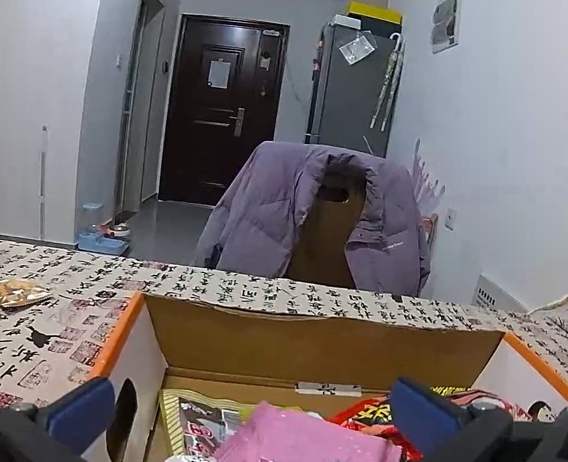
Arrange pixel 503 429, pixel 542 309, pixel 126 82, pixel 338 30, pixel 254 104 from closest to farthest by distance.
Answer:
pixel 503 429
pixel 542 309
pixel 338 30
pixel 126 82
pixel 254 104

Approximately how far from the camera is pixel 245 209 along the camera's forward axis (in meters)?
1.131

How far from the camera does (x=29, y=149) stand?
2381mm

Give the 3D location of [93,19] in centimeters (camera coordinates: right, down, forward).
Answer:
(-112.9, -132.7, 225.1)

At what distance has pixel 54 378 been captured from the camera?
0.952ft

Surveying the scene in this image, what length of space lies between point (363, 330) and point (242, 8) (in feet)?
15.372

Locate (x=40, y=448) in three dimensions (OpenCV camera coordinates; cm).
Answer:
(-4.7, 4.1, 6.6)

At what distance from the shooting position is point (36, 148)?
7.827ft

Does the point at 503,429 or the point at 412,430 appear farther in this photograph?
the point at 412,430

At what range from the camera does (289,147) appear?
117.2cm

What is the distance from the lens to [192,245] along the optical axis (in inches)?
128.80

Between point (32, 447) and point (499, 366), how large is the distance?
1.258ft

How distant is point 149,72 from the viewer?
373.3 cm

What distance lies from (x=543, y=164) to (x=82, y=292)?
4.409ft

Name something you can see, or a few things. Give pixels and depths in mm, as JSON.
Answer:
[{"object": "cardboard box", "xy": [315, 345], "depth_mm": 339}, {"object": "pink packet", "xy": [304, 454], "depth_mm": 208}, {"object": "small tan packet", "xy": [17, 292], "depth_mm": 394}]

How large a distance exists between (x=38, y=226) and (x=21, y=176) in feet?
1.149

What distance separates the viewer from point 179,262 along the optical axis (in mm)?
2865

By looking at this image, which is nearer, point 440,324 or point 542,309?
point 440,324
